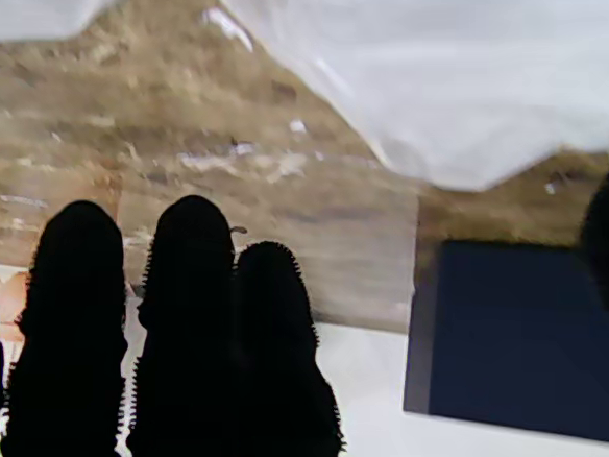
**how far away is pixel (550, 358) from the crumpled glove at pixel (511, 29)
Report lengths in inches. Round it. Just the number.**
6

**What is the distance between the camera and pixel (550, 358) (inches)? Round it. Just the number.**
10

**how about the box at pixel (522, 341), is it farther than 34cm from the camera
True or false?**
false

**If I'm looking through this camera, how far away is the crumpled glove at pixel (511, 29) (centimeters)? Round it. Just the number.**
13

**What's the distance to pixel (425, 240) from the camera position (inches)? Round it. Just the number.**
11

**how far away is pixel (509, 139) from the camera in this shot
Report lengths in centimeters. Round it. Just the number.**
17

